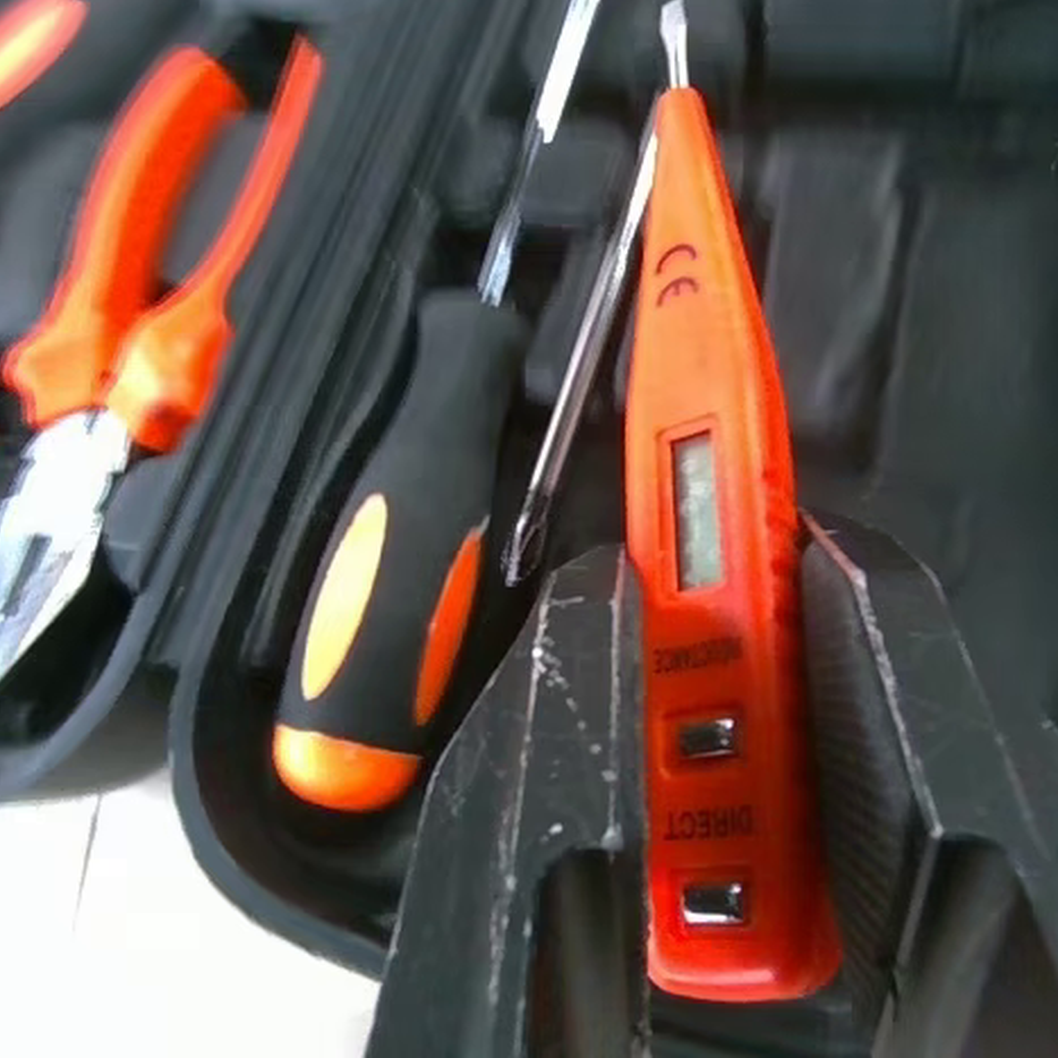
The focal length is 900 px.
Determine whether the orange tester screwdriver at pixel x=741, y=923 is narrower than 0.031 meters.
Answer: yep
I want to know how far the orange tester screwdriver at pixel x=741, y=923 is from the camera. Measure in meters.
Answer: about 0.079 meters
